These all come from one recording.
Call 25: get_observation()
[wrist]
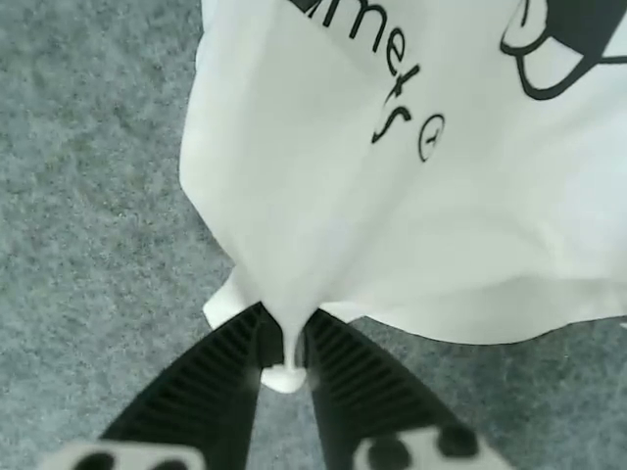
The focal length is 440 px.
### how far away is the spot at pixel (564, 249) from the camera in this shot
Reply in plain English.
In this image, the depth of the spot at pixel (564, 249) is roughly 17.0 cm.

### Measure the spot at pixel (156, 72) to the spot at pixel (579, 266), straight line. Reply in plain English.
Between the spot at pixel (156, 72) and the spot at pixel (579, 266), the distance is 17.3 cm.

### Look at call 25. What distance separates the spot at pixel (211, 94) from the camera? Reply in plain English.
Seen from the camera, the spot at pixel (211, 94) lies at a depth of 15.0 cm.

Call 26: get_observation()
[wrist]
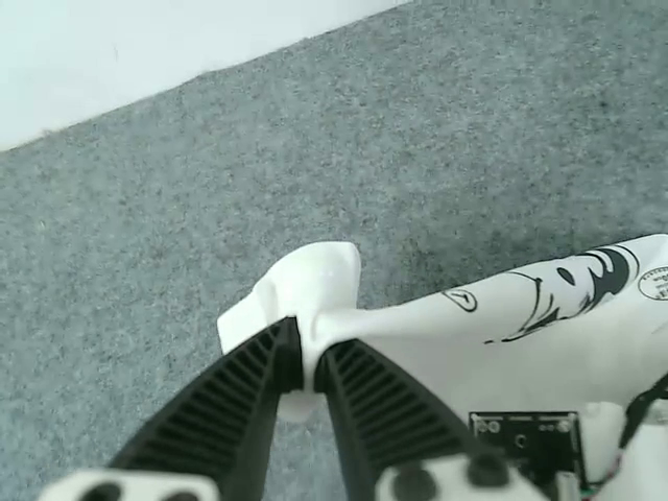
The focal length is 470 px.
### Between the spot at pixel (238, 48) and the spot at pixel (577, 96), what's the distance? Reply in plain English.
The distance from the spot at pixel (238, 48) to the spot at pixel (577, 96) is 31.2 cm.

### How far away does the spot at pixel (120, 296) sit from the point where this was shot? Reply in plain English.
By my estimate, the spot at pixel (120, 296) is 39.1 cm from the camera.

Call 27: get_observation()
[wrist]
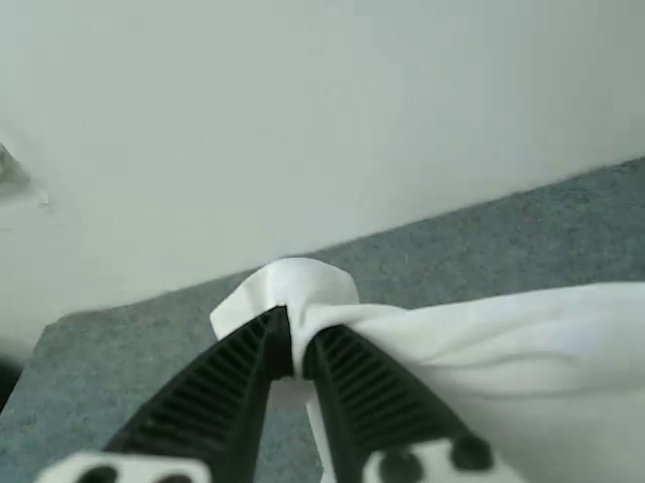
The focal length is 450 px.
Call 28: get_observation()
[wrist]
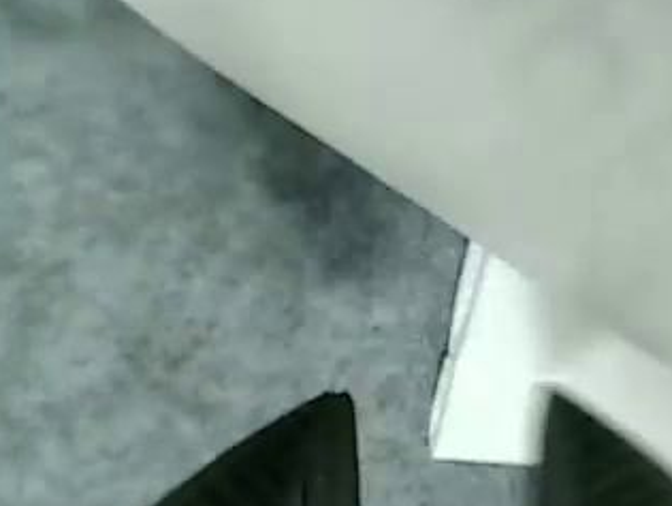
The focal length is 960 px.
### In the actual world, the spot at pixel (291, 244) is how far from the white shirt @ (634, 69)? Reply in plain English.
From the spot at pixel (291, 244) to the white shirt @ (634, 69) it is 5.2 cm.

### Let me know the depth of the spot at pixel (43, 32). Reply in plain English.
The distance between the lens and the spot at pixel (43, 32) is 12.6 cm.

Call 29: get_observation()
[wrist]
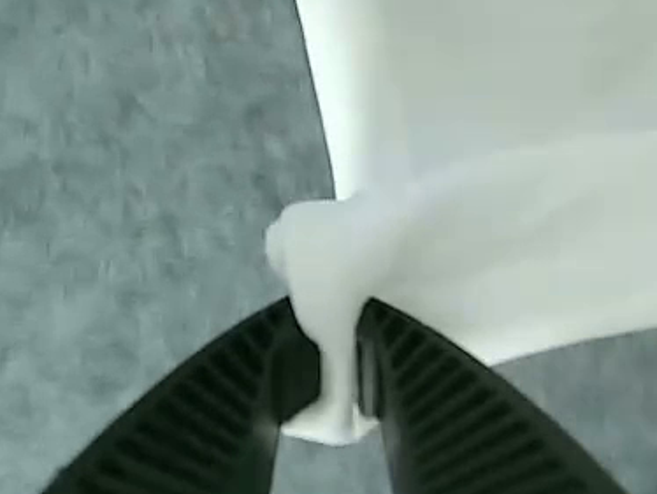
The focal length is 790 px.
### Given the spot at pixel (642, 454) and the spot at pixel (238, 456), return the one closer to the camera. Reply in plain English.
Comparing how far the spot at pixel (642, 454) and the spot at pixel (238, 456) are from the camera, the nearer is the spot at pixel (238, 456).

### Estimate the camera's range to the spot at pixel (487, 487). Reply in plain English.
From the viewpoint of this photo, the spot at pixel (487, 487) is 9.1 cm away.

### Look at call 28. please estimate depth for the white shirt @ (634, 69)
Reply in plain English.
The white shirt @ (634, 69) lies at roughly 12.0 cm from the camera.

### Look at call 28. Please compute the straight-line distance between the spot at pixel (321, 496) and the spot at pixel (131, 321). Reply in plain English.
The Euclidean distance from the spot at pixel (321, 496) to the spot at pixel (131, 321) measures 4.3 cm.

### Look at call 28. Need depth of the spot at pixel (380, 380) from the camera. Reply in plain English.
The estimated depth of the spot at pixel (380, 380) from the camera is 14.7 cm.

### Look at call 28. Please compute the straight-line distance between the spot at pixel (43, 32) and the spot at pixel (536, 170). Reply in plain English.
The Euclidean distance from the spot at pixel (43, 32) to the spot at pixel (536, 170) measures 6.5 cm.

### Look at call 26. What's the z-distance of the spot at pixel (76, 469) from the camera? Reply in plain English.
The spot at pixel (76, 469) sits 33.6 cm from the camera.

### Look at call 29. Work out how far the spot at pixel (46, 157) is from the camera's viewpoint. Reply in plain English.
Along the camera's viewing axis, the spot at pixel (46, 157) is 20.1 cm out.

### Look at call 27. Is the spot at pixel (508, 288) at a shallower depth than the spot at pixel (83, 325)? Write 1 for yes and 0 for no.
1

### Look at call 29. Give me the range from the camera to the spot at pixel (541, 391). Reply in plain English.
The spot at pixel (541, 391) lies at roughly 21.8 cm from the camera.

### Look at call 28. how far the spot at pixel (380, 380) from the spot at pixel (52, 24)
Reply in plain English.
The estimated distance from the spot at pixel (52, 24) to the spot at pixel (380, 380) is 6.8 cm.

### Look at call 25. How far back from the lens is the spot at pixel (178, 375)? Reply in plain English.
The camera depth at the spot at pixel (178, 375) is 9.5 cm.

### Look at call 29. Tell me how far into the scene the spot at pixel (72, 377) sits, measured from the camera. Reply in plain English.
The estimated depth of the spot at pixel (72, 377) from the camera is 22.7 cm.

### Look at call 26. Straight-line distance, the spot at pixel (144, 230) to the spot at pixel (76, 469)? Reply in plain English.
Taking depth into account, the spot at pixel (144, 230) and the spot at pixel (76, 469) are 19.2 cm apart.

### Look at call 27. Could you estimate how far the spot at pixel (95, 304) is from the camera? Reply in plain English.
The distance from the camera to the spot at pixel (95, 304) is 65.4 cm.

